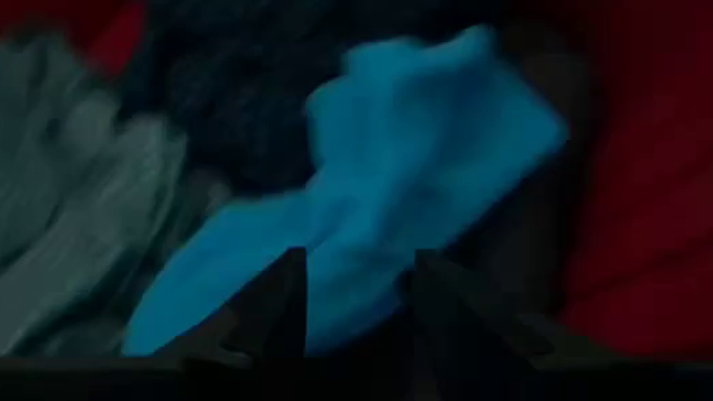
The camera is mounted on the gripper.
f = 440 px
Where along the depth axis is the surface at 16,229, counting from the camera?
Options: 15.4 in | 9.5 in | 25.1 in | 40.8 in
9.5 in

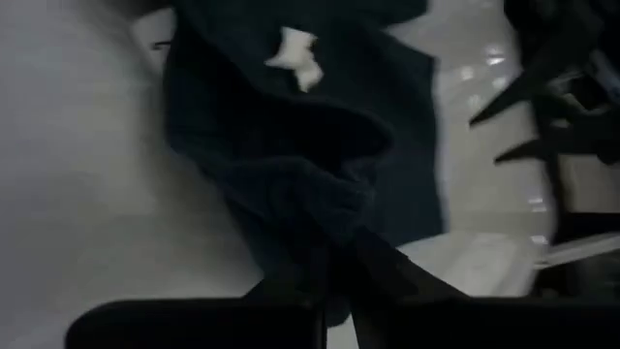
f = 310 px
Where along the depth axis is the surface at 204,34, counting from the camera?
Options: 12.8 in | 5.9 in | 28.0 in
5.9 in

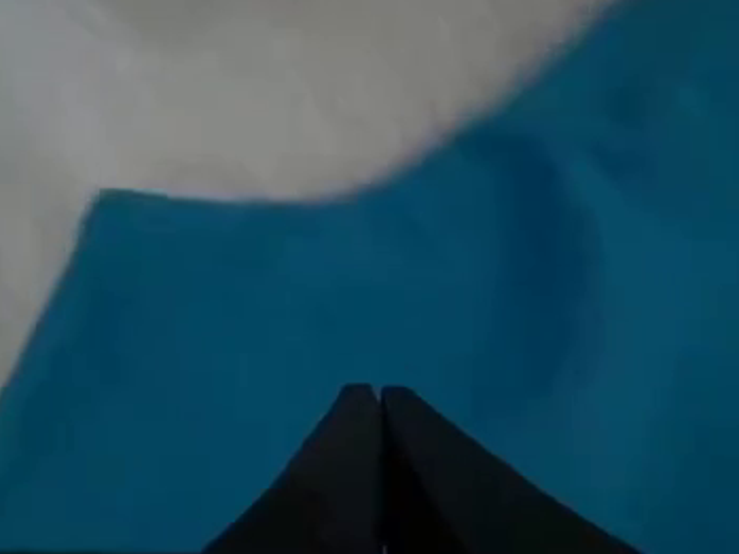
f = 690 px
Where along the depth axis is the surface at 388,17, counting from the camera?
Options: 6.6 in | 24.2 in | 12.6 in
6.6 in

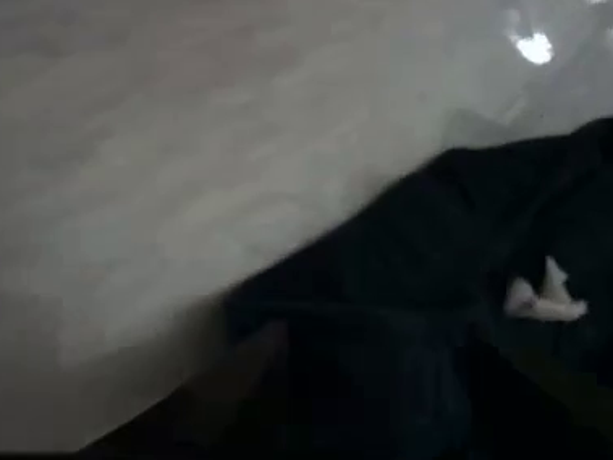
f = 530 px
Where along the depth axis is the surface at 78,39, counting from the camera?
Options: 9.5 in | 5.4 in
5.4 in

